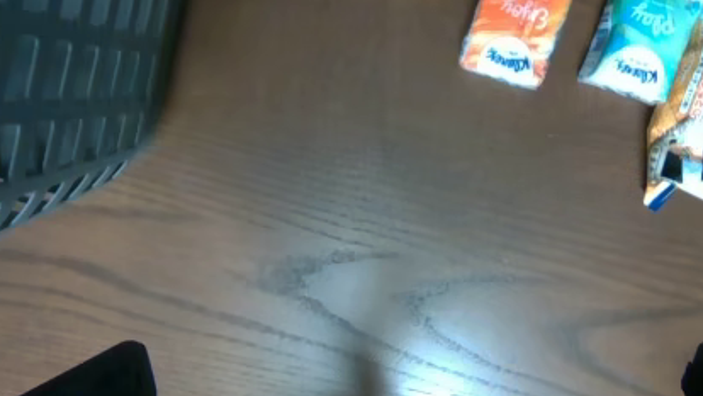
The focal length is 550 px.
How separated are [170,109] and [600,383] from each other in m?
0.359

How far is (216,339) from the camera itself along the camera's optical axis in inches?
16.54

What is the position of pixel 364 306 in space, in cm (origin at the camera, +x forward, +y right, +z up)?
(39.7, 1.0, -7.7)

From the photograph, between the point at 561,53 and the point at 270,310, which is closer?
the point at 561,53

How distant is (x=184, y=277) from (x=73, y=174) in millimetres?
144

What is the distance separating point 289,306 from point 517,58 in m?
0.232

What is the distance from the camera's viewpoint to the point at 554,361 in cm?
38.1

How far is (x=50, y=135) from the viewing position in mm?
257

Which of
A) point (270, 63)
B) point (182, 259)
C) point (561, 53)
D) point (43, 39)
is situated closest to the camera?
point (43, 39)

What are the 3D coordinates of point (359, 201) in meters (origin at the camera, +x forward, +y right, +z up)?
(0.386, 0.006, -0.002)

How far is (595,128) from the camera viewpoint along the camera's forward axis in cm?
35.1

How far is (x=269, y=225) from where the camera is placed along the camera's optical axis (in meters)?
0.399

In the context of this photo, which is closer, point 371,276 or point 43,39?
point 43,39

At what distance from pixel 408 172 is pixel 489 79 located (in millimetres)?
83

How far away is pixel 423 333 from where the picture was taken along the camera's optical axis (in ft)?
1.290

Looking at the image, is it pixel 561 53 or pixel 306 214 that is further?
pixel 306 214

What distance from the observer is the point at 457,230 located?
378 mm

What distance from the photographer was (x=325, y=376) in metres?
0.410

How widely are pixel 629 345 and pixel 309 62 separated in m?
0.297

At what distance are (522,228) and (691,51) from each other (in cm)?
15.3

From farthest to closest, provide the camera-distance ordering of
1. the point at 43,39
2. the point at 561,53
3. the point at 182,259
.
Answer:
the point at 182,259
the point at 561,53
the point at 43,39

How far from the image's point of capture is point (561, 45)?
0.346m

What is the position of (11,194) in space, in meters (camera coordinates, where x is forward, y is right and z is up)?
(0.242, -0.138, 0.002)
